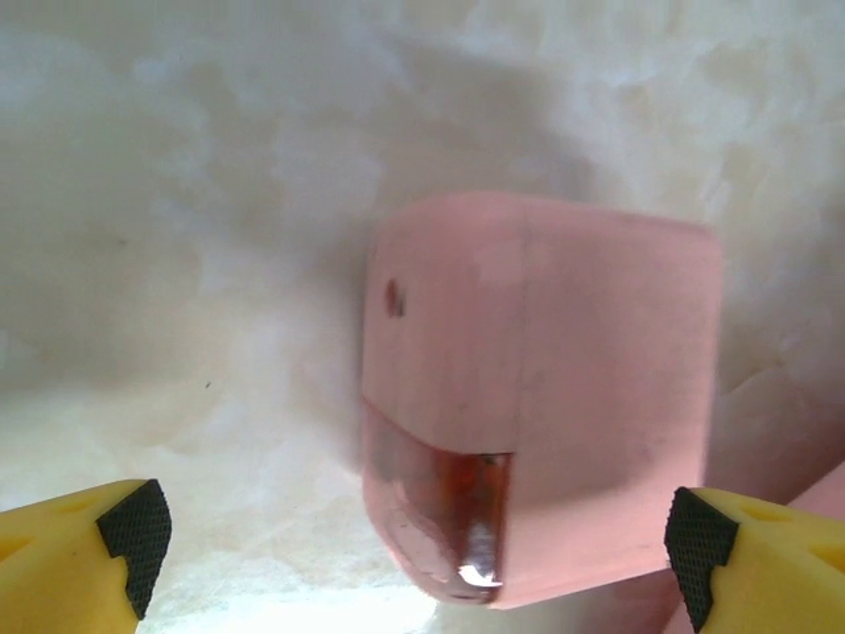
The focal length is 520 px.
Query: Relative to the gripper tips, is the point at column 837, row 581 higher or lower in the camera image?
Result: lower
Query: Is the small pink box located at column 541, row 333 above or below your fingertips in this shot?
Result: above
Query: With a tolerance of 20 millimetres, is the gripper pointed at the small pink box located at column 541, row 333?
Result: no
